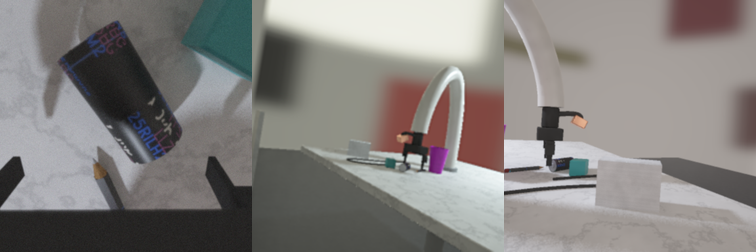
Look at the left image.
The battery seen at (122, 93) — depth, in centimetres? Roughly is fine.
roughly 9 cm

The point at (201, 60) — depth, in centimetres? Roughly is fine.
roughly 11 cm

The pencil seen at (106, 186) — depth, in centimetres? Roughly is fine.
roughly 14 cm

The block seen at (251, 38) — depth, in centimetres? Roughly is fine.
roughly 7 cm

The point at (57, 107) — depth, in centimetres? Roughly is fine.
roughly 13 cm

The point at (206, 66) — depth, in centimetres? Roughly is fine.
roughly 11 cm

